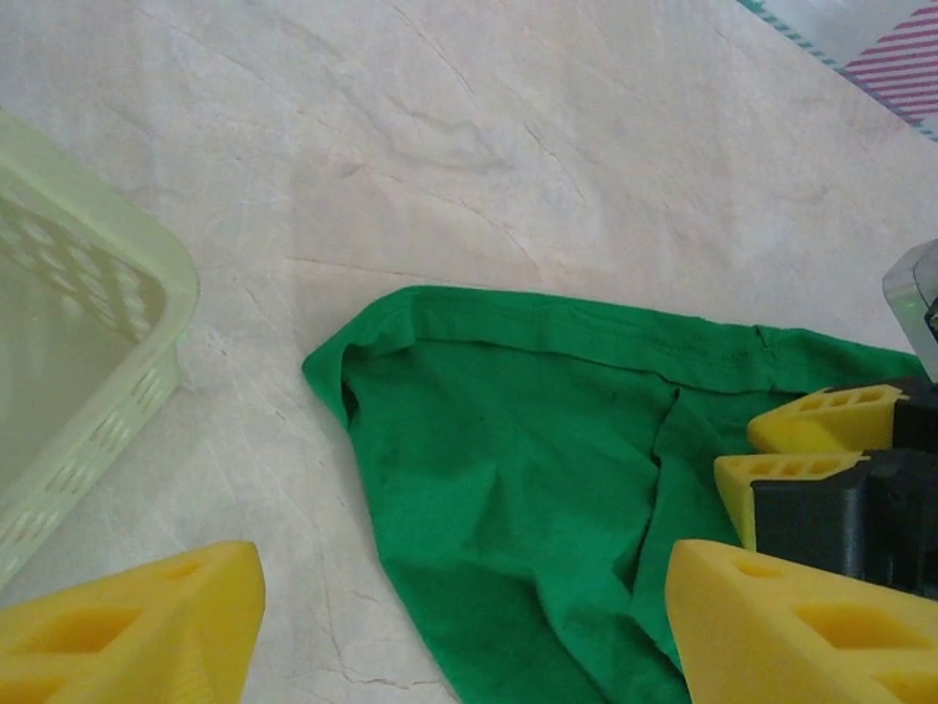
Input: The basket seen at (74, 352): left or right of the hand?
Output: left
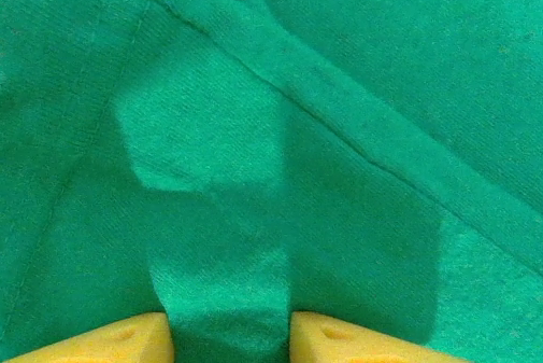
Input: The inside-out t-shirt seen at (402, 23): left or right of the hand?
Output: right
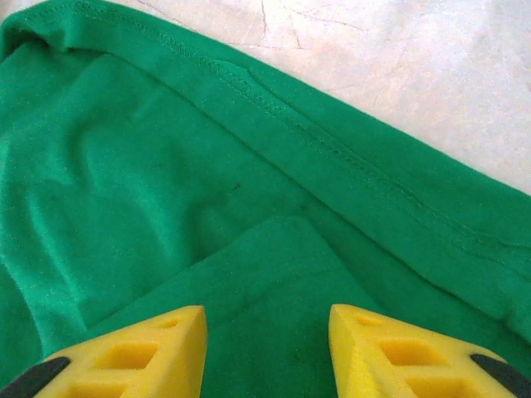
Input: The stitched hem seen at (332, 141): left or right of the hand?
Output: right
